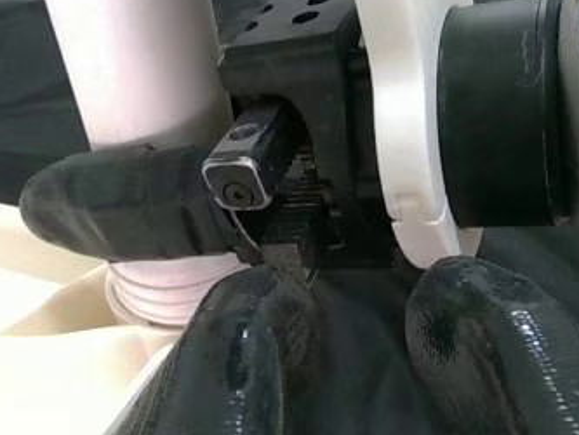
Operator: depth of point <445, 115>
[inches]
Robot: 4.9 inches
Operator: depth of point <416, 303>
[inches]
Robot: 3.7 inches
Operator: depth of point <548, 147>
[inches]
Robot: 4.7 inches
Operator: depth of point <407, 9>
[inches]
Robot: 4.5 inches
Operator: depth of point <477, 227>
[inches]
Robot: 5.3 inches
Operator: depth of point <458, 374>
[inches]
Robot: 3.1 inches
